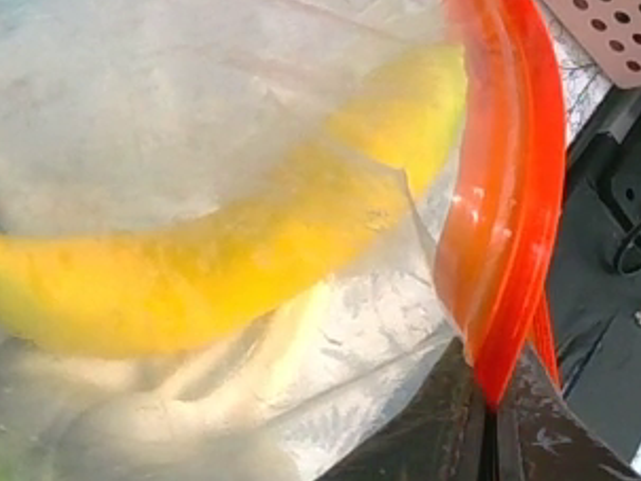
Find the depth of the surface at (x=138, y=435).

about 11.0 inches

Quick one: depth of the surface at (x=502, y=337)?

about 4.9 inches

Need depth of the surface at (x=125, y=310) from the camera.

about 10.9 inches

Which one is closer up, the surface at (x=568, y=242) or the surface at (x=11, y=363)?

the surface at (x=11, y=363)

